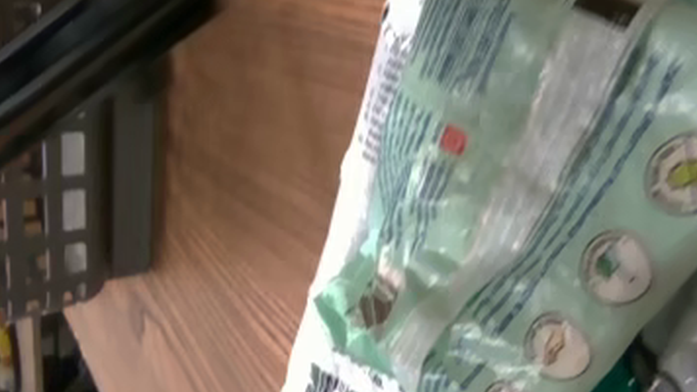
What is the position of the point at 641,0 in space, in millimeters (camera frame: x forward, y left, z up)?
(103, -48, 32)

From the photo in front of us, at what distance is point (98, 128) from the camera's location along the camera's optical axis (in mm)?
381

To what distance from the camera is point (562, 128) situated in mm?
110

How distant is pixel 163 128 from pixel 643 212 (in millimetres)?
340

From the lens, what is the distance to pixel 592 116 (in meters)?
0.105

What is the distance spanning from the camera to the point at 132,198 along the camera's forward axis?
41.3 cm

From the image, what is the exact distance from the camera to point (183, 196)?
376mm

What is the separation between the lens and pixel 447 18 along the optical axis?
13.0cm

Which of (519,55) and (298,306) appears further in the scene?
(298,306)

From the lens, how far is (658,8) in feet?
0.329

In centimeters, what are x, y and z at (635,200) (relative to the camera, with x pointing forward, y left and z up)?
(10.0, -4.5, -0.1)

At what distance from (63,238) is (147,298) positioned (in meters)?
0.091

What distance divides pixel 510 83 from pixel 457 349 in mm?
54

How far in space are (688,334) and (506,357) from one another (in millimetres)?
32

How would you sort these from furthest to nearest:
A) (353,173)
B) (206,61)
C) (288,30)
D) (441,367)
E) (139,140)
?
(139,140)
(206,61)
(288,30)
(353,173)
(441,367)

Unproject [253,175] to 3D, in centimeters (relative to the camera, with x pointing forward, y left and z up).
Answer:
(29.4, 4.4, 0.9)

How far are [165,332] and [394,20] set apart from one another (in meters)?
0.324

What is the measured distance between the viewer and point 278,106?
268 millimetres

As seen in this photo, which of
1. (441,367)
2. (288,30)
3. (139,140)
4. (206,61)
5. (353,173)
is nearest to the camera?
(441,367)

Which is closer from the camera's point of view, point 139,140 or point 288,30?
point 288,30

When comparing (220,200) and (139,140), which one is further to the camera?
(139,140)

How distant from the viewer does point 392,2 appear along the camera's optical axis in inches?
7.03

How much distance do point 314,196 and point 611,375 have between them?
0.144 metres
